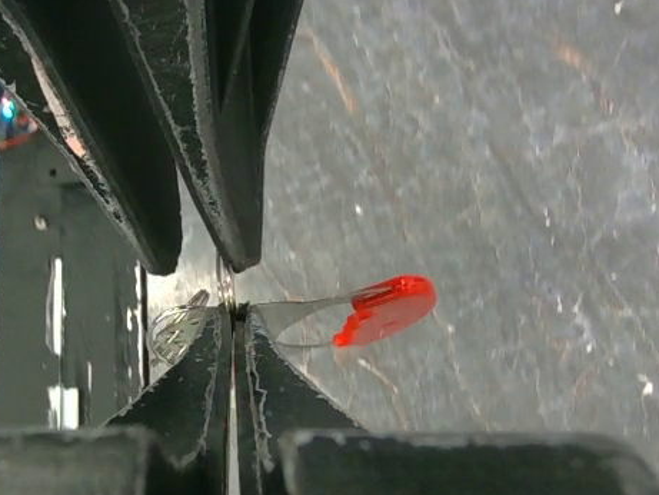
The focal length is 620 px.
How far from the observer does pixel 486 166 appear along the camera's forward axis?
47.0cm

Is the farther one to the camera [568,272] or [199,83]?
[568,272]

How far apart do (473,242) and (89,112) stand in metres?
0.368

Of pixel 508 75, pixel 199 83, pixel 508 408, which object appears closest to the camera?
pixel 199 83

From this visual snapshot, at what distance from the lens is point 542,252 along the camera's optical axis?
1.487 ft

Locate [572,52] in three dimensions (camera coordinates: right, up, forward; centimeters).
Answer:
(18.1, 14.7, 49.5)

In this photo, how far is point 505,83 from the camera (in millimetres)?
488

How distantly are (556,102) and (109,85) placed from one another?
0.423 m

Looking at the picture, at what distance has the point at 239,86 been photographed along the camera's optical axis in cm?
13.3

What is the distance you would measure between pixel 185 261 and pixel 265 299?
0.066 metres

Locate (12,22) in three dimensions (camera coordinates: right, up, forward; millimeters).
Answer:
(-56, 40, 102)

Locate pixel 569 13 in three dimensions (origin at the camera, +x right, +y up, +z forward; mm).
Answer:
(182, 180, 504)

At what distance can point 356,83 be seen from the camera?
48.7 cm

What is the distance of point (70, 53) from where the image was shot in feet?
0.372

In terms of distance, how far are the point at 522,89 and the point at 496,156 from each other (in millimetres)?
59

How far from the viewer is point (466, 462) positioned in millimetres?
34

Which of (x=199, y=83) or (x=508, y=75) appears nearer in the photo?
(x=199, y=83)

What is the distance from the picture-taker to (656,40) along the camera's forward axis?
19.63 inches

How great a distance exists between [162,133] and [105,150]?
2.5 cm

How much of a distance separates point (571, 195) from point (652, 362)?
0.123m

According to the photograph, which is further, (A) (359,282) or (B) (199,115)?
(A) (359,282)

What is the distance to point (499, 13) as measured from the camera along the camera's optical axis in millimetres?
504

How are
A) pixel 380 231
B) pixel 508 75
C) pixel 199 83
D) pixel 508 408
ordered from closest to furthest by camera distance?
1. pixel 199 83
2. pixel 508 408
3. pixel 380 231
4. pixel 508 75
